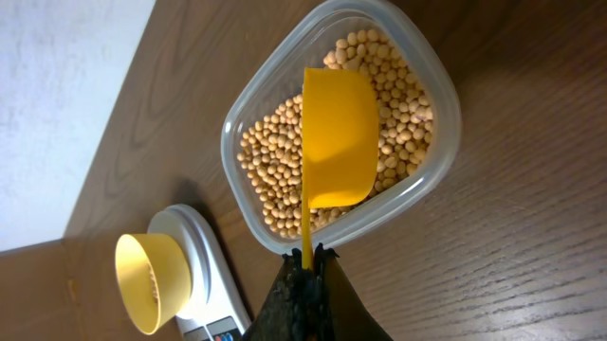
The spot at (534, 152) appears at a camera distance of 6.8 inches.
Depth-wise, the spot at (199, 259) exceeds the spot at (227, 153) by 4.7 inches.
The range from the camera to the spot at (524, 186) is 6.9 inches.
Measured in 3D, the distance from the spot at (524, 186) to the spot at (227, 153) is 7.7 inches.
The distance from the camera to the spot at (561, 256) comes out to 6.6 inches.
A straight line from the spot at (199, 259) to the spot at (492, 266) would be 11.4 inches long.
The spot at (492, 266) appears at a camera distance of 7.5 inches.
